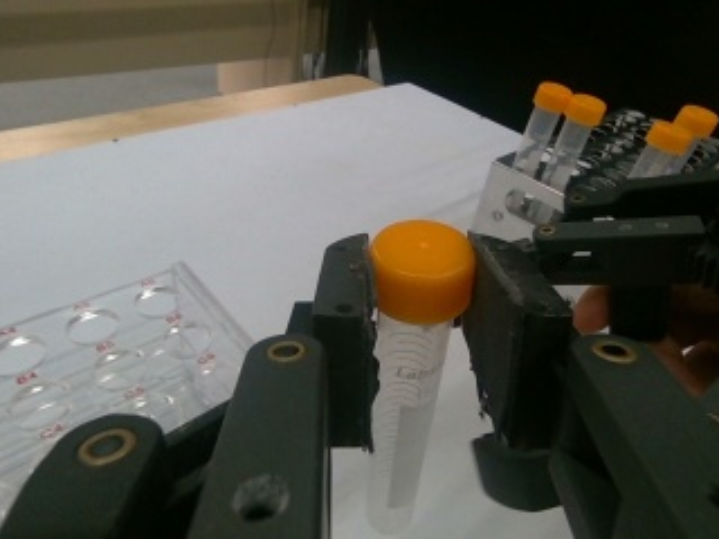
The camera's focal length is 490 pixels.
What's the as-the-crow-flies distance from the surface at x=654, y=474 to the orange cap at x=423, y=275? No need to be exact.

46 mm

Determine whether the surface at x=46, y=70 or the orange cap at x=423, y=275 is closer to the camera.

the orange cap at x=423, y=275

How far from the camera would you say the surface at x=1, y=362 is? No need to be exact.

161 mm

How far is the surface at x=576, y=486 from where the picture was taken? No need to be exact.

68 mm

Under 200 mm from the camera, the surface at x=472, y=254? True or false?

true

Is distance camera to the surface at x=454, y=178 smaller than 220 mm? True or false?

false

